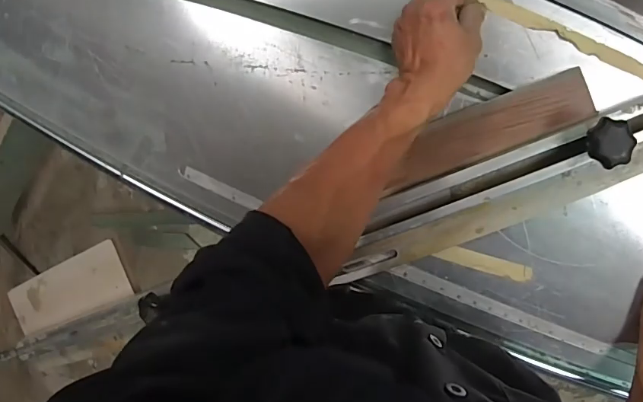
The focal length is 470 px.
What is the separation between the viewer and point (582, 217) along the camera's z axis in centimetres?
45.4

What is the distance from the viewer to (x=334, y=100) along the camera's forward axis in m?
0.53

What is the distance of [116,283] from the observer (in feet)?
2.28

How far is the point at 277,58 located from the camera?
54.5cm

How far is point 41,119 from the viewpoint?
69.0cm

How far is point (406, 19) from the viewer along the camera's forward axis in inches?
16.54

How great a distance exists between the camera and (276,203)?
37.6cm

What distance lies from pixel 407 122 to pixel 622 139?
19.6cm

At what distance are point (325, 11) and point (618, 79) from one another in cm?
33.9

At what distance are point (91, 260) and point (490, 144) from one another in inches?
25.35

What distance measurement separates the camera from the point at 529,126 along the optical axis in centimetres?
45.2

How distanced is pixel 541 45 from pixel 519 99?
65mm

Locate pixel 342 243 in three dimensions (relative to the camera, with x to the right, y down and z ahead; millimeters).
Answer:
(18, 35, 394)

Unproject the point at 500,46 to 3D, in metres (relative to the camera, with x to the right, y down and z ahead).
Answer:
(0.186, -0.166, 0.455)

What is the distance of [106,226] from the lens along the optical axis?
73.05 inches

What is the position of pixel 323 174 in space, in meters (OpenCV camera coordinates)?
(0.002, -0.022, 0.389)
